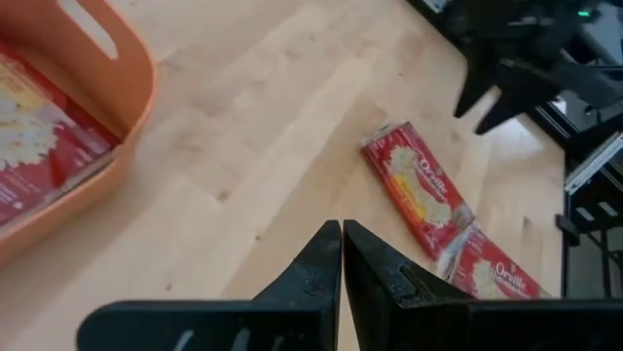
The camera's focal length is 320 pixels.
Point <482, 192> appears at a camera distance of 18.5 inches.
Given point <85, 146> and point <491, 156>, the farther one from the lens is point <491, 156>.
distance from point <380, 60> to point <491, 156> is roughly 9.5 inches
